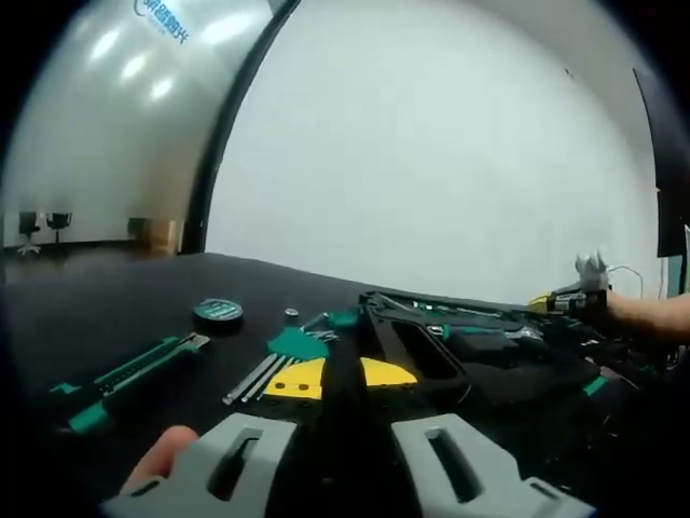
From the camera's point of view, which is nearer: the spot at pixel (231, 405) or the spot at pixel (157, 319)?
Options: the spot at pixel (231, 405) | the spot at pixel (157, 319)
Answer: the spot at pixel (231, 405)
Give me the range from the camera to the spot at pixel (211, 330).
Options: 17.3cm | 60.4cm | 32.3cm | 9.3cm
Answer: 17.3cm
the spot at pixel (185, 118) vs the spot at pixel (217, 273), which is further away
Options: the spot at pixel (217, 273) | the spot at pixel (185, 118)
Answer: the spot at pixel (185, 118)
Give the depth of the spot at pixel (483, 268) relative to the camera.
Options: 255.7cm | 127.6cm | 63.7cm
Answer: 63.7cm
